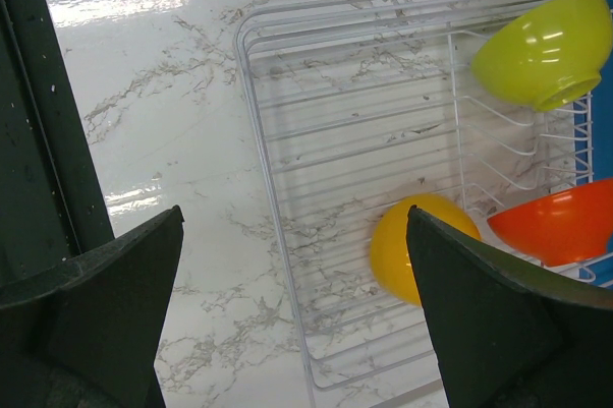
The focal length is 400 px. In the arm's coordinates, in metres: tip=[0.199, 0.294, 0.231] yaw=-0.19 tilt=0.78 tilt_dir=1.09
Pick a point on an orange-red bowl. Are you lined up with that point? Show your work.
Orange-red bowl: at (560, 219)
Where the gripper would land if it went straight down: (230, 158)
Offset right in the picture ≈ 0.256 m
Offset up in the picture ≈ -0.048 m
Picture right, in the arm's axes = (cos(yaw), sin(yaw)) = (cos(-0.19), sin(-0.19)) = (0.982, -0.189)
Picture up, in the arm's axes = (-sin(yaw), cos(yaw)) = (0.189, 0.982)
Move = offset right × picture right + offset up × picture up = 0.256 × (0.982, -0.189) + (-0.048) × (0.189, 0.982) = (0.242, -0.096) m
Target = tip + move = (0.199, 0.294) + (0.242, -0.096) = (0.441, 0.198) m
Distance to move = √(0.242² + (-0.096)²) = 0.260 m
Lined up (within 0.02 m)? 0.260 ≥ 0.02, so no
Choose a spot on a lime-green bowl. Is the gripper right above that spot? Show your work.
Lime-green bowl: at (550, 46)
Where the gripper would land if it went straight down: (230, 158)
Offset right in the picture ≈ 0.232 m
Offset up in the picture ≈ 0.089 m
Picture right, in the arm's axes = (cos(yaw), sin(yaw)) = (cos(-0.19), sin(-0.19)) = (0.982, -0.189)
Picture up, in the arm's axes = (-sin(yaw), cos(yaw)) = (0.189, 0.982)
Move = offset right × picture right + offset up × picture up = 0.232 × (0.982, -0.189) + 0.089 × (0.189, 0.982) = (0.245, 0.044) m
Target = tip + move = (0.199, 0.294) + (0.245, 0.044) = (0.444, 0.338) m
Distance to move = √(0.245² + 0.044²) = 0.249 m
Lined up (within 0.02 m)? 0.249 ≥ 0.02, so no
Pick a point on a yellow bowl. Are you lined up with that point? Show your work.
Yellow bowl: at (392, 247)
Where the gripper would land if it went straight down: (230, 158)
Offset right in the picture ≈ 0.136 m
Offset up in the picture ≈ -0.080 m
Picture right, in the arm's axes = (cos(yaw), sin(yaw)) = (cos(-0.19), sin(-0.19)) = (0.982, -0.189)
Picture up, in the arm's axes = (-sin(yaw), cos(yaw)) = (0.189, 0.982)
Move = offset right × picture right + offset up × picture up = 0.136 × (0.982, -0.189) + (-0.080) × (0.189, 0.982) = (0.118, -0.104) m
Target = tip + move = (0.199, 0.294) + (0.118, -0.104) = (0.317, 0.190) m
Distance to move = √(0.118² + (-0.104)²) = 0.157 m
Lined up (within 0.02 m)? 0.157 ≥ 0.02, so no
